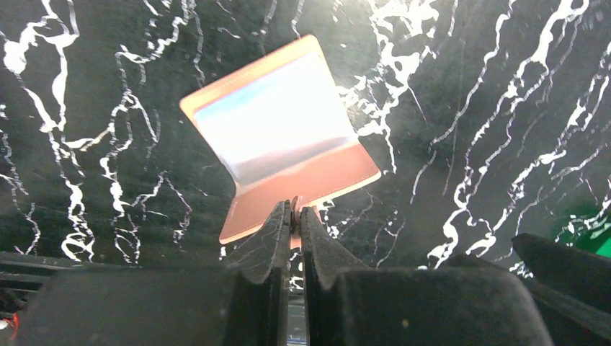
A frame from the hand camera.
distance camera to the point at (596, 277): 7.6 inches.
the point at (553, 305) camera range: 5.2 inches.
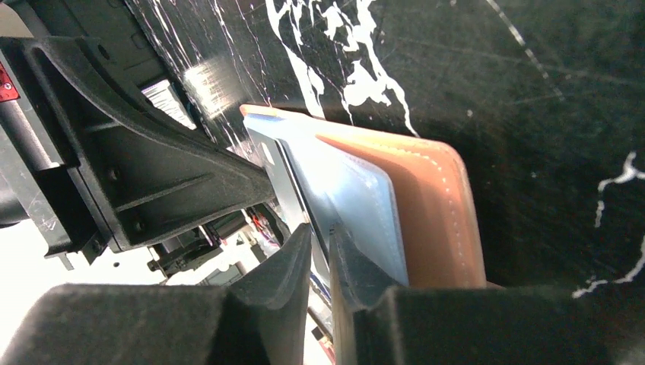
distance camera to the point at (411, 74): 2.6 inches.
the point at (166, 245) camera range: 15.8 inches.
